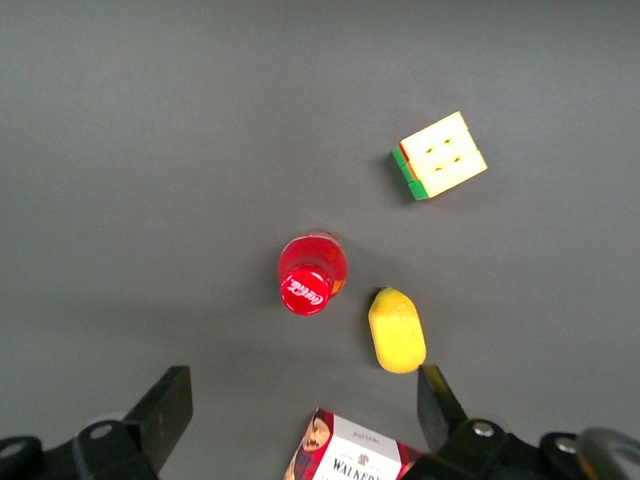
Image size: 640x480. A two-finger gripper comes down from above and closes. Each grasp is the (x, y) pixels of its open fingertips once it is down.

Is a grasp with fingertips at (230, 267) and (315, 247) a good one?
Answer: No

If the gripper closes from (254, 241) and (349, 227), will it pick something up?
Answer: No

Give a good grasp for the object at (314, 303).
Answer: [[272, 257], [350, 277]]

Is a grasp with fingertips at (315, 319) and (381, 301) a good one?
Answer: No

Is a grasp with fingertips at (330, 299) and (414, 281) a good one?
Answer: No

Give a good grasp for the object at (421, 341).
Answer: [[360, 334], [426, 318]]

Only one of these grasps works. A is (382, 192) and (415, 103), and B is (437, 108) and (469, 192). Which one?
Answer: B

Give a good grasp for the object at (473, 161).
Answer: [[419, 120], [454, 195]]

